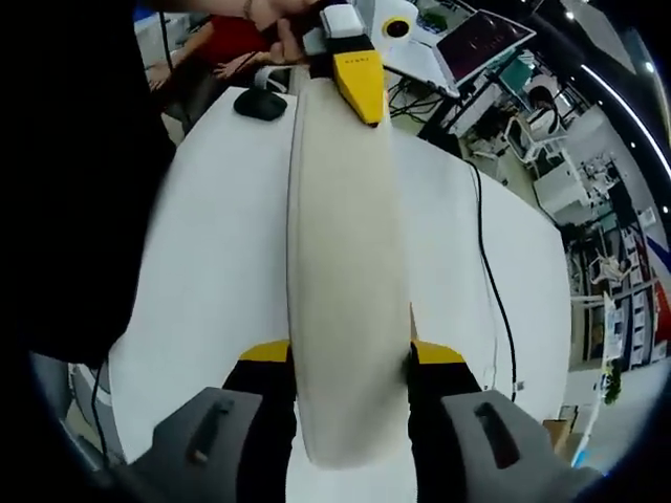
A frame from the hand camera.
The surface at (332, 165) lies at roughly 4 inches from the camera.
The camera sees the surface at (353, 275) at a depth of 4 inches.
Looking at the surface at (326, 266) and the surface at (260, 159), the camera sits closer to the surface at (326, 266).
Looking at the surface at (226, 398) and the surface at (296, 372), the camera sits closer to the surface at (226, 398).
